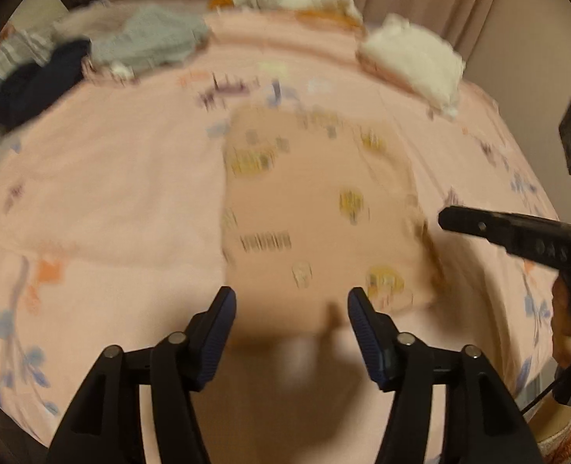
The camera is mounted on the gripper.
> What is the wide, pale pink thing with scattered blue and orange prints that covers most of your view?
It is a patterned bed sheet.
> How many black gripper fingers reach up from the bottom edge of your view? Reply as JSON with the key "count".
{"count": 2}
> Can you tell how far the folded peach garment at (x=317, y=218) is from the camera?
The camera is 6.8 in from the folded peach garment at (x=317, y=218).
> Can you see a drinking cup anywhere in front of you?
No, there isn't one.
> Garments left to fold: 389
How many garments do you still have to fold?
389 garments
